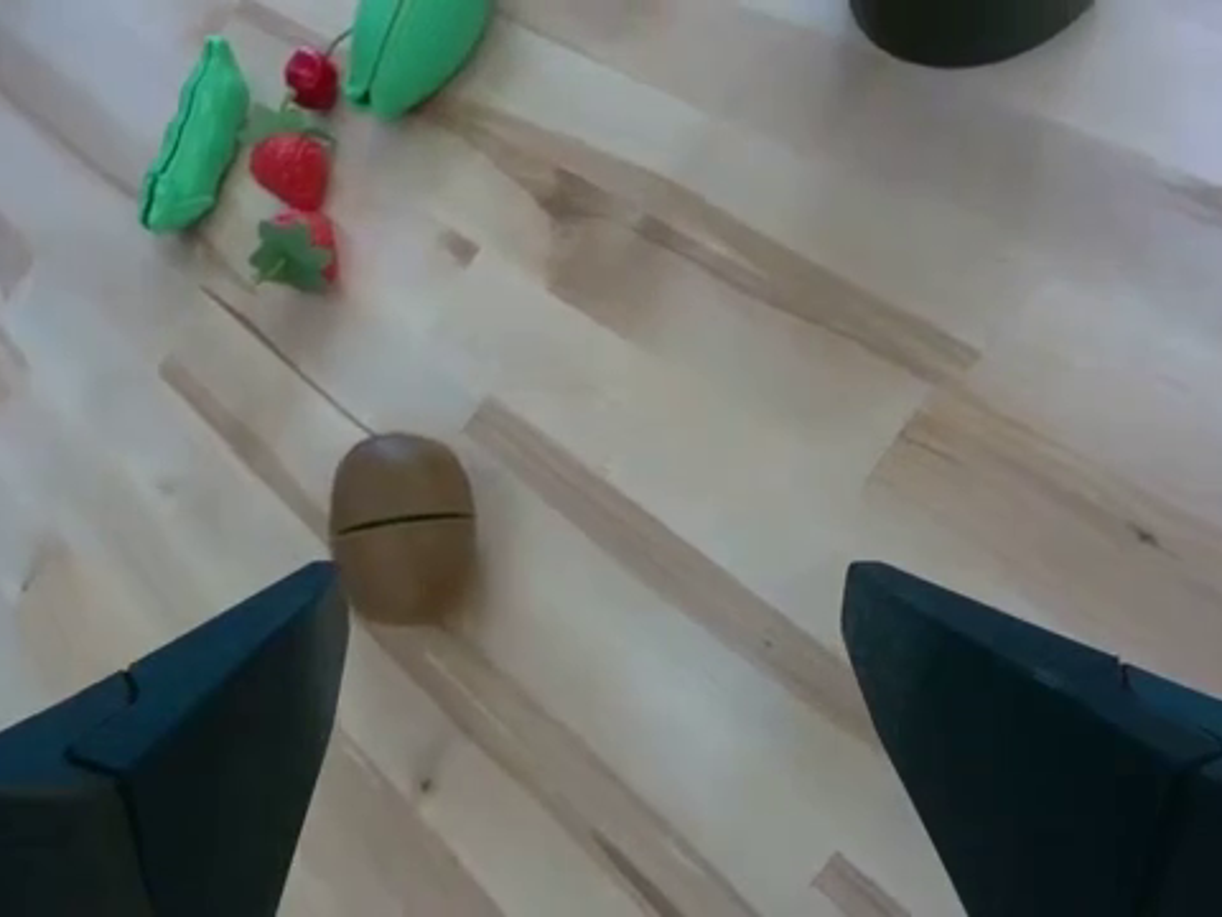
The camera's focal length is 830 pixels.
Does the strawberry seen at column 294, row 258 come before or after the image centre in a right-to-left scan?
after
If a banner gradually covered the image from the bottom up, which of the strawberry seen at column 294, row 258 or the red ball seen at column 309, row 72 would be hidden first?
the strawberry
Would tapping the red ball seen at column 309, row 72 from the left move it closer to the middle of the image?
yes
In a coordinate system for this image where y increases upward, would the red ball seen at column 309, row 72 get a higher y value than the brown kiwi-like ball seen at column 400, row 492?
yes
